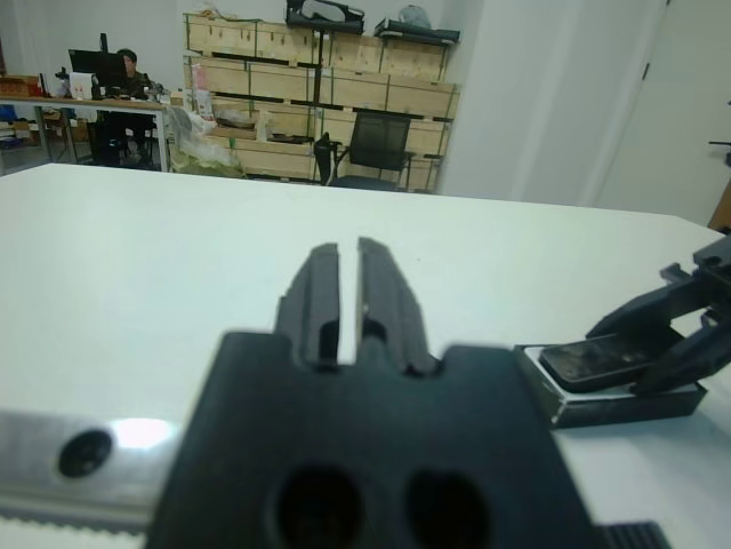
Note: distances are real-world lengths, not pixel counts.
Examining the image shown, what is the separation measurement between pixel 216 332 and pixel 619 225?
782 mm

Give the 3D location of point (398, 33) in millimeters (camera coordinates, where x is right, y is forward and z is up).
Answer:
(437, 2797, 2017)

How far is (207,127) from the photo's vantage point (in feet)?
8.321

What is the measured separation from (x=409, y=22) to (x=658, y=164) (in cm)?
230.8

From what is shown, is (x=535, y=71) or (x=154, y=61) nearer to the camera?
(x=535, y=71)

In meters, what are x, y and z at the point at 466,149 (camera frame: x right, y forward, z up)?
(1.016, 2.830, 1.066)

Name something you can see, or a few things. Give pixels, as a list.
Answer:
- desk (126, 104)

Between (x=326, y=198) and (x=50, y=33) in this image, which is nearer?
(x=326, y=198)

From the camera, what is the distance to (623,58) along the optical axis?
8.191 ft

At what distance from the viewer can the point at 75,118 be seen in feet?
10.773

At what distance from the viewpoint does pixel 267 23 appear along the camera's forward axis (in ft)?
8.938

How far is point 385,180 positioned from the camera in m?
2.754

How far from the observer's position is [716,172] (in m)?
2.079

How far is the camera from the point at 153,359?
21.1cm

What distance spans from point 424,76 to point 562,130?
1235mm

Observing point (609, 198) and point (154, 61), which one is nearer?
point (609, 198)

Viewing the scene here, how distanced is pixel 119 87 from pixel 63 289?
12.539ft

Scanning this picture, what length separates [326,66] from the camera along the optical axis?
9.037ft
